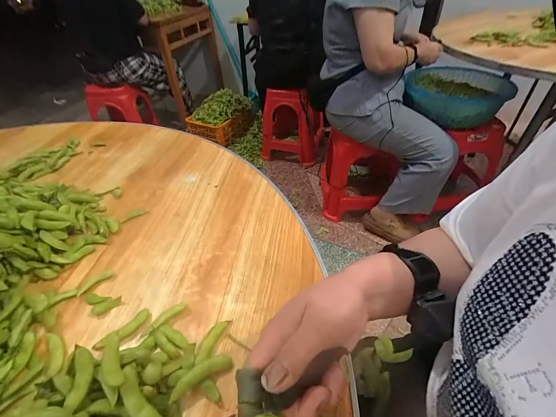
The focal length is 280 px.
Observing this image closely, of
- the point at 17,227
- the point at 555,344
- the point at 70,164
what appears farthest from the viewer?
the point at 70,164

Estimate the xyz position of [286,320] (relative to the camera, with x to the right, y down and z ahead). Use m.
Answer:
(0.006, 0.085, 0.215)

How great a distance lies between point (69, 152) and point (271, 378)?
2.031 ft

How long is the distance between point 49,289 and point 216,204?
23.6 centimetres

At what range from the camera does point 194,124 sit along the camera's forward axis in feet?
5.942

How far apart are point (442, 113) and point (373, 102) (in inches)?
13.78

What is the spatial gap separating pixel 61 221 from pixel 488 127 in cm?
145.3

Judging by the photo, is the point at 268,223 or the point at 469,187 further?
the point at 469,187

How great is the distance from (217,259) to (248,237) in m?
0.054

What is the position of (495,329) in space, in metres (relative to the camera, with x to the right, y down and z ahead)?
(0.163, 0.091, 0.212)

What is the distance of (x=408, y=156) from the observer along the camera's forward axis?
1.093 metres

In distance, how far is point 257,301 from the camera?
0.326 m

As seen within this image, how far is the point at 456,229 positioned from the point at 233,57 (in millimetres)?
2163

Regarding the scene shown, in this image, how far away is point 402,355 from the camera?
40.2cm

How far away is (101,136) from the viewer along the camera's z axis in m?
0.624

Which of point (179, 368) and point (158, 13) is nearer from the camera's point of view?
point (179, 368)

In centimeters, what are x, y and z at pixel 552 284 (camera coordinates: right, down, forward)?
(18.3, 5.1, 18.9)

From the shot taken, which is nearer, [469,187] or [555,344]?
[555,344]

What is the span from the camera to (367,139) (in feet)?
3.511

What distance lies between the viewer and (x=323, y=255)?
4.097ft

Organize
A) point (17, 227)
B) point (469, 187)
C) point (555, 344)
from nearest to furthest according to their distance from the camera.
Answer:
point (555, 344)
point (17, 227)
point (469, 187)

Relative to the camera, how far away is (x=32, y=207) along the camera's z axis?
0.386 meters

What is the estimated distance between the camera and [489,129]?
1.176 meters
